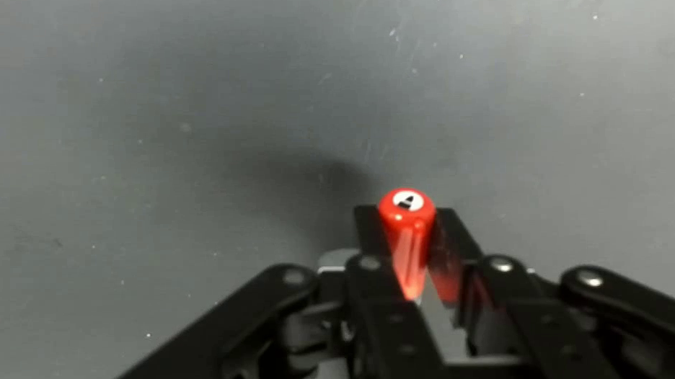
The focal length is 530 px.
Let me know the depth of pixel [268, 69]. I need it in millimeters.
178 mm
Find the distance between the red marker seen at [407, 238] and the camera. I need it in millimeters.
160 mm
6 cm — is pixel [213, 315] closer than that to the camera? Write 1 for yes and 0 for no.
0
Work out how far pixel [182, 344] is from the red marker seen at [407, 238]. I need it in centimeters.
8 cm
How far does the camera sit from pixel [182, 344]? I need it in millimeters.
97 mm
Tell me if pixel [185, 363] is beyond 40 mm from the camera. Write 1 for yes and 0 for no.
1
